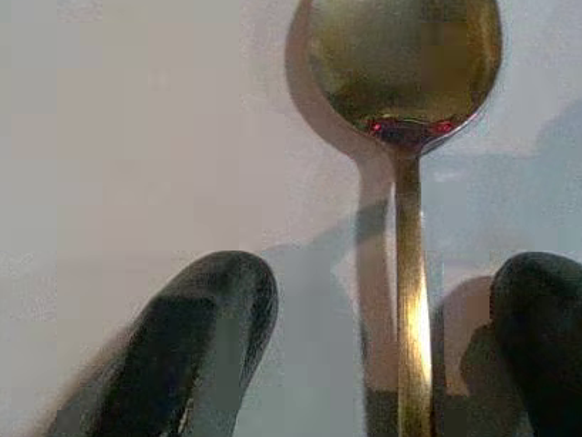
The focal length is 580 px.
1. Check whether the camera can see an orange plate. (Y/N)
N
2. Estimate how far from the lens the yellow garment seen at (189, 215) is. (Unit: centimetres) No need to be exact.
I can't see the yellow garment here.
